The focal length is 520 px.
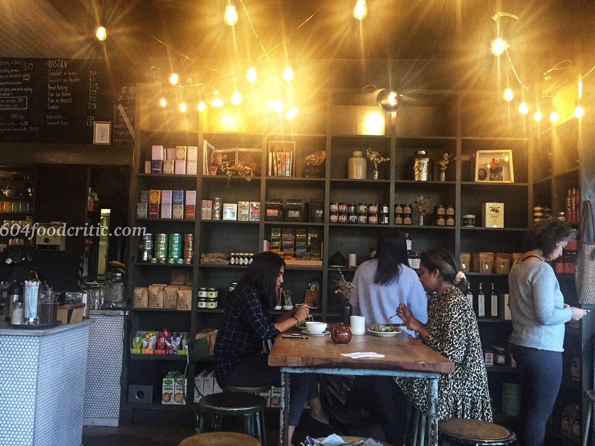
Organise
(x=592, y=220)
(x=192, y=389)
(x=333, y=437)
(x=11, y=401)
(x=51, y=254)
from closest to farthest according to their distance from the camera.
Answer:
(x=333, y=437), (x=11, y=401), (x=592, y=220), (x=192, y=389), (x=51, y=254)

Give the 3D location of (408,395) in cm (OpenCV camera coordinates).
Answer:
(61, 95, 286)

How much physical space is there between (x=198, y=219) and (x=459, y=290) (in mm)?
2632

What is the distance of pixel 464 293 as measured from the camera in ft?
10.0

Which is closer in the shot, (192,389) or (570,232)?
(570,232)

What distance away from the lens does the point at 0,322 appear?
3.28 m

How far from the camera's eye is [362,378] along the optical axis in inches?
136

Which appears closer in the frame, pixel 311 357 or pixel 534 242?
pixel 311 357

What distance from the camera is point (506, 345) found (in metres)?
4.79

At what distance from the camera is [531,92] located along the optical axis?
4714 mm

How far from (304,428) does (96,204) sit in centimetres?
475

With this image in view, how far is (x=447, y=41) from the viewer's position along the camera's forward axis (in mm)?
4584

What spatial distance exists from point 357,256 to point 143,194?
6.95ft

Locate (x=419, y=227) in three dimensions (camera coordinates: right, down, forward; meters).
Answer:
(1.10, 0.04, 4.71)

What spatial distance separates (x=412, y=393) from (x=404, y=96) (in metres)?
2.96

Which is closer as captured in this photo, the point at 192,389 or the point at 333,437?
the point at 333,437

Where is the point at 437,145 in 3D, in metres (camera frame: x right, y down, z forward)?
(1.35, -0.75, 5.05)

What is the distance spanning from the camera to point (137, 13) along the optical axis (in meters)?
4.29

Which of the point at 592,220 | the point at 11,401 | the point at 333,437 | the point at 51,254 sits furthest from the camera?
the point at 51,254

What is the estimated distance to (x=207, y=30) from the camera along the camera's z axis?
4.55m

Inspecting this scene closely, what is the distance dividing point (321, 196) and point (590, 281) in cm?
243

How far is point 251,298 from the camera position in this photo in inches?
127

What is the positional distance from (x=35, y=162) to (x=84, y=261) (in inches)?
69.3
